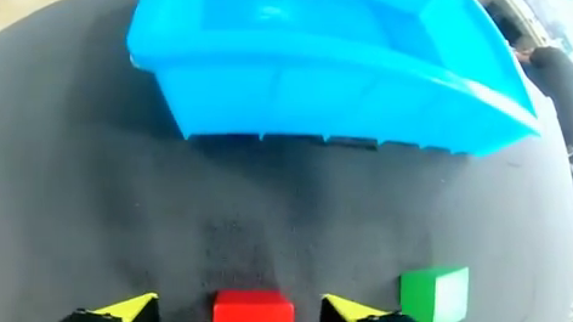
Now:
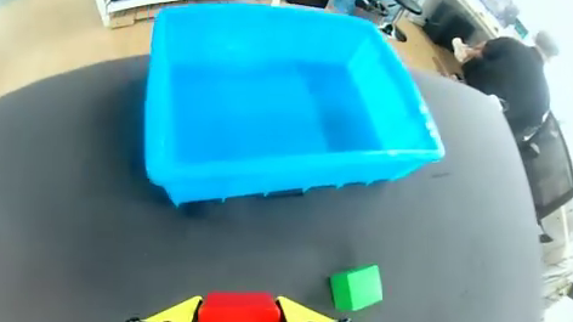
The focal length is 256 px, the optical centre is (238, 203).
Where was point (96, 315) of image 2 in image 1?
[56, 290]
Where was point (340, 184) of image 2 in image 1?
[422, 144]
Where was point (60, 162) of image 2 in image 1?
[48, 86]
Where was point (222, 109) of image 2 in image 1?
[267, 26]
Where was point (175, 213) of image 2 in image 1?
[188, 150]
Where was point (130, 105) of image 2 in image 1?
hidden
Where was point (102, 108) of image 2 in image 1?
[110, 25]
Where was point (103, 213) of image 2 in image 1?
[84, 146]
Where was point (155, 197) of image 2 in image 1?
[158, 126]
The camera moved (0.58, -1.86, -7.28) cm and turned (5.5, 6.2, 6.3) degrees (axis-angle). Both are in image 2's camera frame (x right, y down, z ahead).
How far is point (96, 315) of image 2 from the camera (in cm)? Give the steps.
Match in image 1: (56, 290)
Lens distortion: too large to triangulate
Depth ≈ 16.7 cm
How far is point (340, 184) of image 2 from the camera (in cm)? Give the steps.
Match in image 1: (422, 144)
Lens distortion: too large to triangulate
Depth ≈ 20.8 cm
